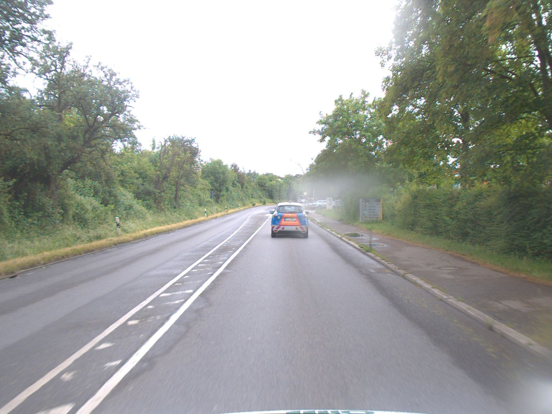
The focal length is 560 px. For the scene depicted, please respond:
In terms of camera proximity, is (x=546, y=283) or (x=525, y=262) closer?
(x=546, y=283)

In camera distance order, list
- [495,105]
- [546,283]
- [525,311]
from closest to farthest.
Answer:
[525,311]
[546,283]
[495,105]

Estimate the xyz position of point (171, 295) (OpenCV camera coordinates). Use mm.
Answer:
(-1716, 1381, 9236)

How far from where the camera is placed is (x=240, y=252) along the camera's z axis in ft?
56.7

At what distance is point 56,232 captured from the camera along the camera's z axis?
24.0 meters

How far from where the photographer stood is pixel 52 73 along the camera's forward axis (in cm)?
2659

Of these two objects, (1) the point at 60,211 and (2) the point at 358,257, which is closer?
(2) the point at 358,257

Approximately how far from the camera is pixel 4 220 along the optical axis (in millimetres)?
22335

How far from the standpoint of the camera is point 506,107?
14929 mm

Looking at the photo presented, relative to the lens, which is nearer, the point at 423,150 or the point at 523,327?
the point at 523,327

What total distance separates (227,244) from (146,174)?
107ft

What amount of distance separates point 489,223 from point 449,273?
5.25m

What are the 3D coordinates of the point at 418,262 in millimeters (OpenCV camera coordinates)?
(3550, 1308, 13765)

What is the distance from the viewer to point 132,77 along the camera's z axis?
2672cm

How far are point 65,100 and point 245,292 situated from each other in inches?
717

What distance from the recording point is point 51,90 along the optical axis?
90.4 ft

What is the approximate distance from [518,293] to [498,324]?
2.19 metres

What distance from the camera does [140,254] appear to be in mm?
17708

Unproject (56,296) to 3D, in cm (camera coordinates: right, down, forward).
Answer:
(-375, 145, 970)

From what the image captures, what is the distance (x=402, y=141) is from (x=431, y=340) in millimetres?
18568

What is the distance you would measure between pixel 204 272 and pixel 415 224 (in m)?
17.1

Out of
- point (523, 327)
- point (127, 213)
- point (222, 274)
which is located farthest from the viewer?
point (127, 213)

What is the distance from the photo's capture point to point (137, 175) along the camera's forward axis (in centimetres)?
4695
